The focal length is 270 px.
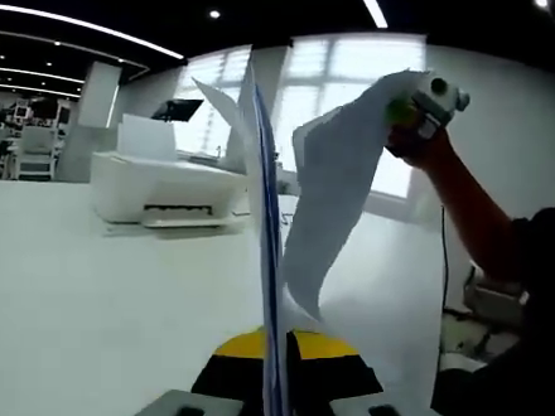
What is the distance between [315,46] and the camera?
2.812 metres

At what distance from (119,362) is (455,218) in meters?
0.485

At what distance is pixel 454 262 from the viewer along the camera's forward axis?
2011mm

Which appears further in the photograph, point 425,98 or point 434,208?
point 434,208

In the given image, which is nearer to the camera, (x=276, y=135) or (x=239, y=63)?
(x=276, y=135)

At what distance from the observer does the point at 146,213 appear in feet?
2.014

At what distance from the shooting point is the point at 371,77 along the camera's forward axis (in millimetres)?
2469

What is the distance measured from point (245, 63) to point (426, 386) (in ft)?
13.092

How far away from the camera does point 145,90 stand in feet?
16.244

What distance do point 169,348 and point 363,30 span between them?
10.780 feet

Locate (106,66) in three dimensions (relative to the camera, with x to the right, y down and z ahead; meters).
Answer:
(-3.513, -2.893, 4.038)

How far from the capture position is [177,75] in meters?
4.338

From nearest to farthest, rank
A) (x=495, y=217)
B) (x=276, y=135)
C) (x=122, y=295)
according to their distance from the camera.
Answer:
(x=122, y=295) < (x=495, y=217) < (x=276, y=135)

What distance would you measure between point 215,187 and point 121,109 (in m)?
6.595

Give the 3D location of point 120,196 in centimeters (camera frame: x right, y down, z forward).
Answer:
(-33.5, -2.5, 49.7)

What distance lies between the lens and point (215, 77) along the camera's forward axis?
12.335 feet

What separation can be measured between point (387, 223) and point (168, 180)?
4.560 ft

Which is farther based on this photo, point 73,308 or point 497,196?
point 497,196

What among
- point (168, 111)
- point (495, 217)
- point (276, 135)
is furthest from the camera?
point (276, 135)

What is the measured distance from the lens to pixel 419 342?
29.7 cm

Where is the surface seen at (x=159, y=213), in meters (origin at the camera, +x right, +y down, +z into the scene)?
(-0.303, 0.015, 0.637)

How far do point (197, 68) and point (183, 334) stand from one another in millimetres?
4733

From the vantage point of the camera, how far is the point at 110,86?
426.5 cm
